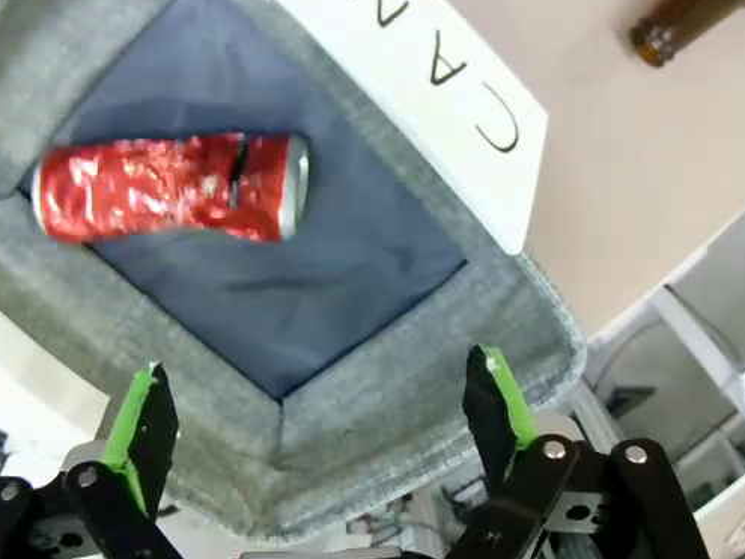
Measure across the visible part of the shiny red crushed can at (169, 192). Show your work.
True span ~ 4.2 cm
Edge pixels: (169, 141), (170, 228)
Span in pixels = sqrt((170 - 169)**2 + (228 - 141)**2) = 87 px
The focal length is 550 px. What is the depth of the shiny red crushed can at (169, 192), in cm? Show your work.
Depth = focal length * true span / span in pixels = 550 * 4.2 / 87 = 26.6 cm
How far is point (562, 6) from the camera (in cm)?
24.6
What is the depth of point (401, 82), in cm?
17.5
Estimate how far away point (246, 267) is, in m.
0.31
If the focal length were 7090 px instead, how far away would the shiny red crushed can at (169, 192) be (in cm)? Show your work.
Depth = focal length * true span / span in pixels = 7090 * 4.2 / 87 = 342.3 cm
